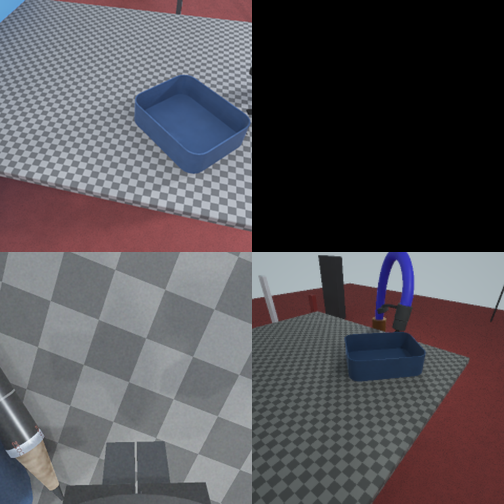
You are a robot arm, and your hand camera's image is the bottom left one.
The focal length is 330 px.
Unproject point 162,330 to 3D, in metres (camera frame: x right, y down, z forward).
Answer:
(0.015, -0.020, 0.139)

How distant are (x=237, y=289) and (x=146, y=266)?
3.7cm

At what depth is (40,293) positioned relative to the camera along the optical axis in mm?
140

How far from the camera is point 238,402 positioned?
145mm

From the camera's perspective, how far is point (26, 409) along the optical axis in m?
0.154

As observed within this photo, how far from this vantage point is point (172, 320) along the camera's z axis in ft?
0.449

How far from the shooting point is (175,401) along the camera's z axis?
0.149 m

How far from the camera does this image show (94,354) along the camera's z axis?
146mm

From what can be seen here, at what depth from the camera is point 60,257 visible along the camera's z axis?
13.4 centimetres

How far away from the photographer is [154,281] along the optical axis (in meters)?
0.133

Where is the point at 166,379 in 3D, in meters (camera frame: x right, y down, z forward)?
(0.018, 0.001, 0.146)

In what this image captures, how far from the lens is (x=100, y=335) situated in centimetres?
14.3

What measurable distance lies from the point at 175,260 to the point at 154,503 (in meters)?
0.094

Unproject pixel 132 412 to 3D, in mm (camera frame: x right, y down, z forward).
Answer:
(3, 16, 153)
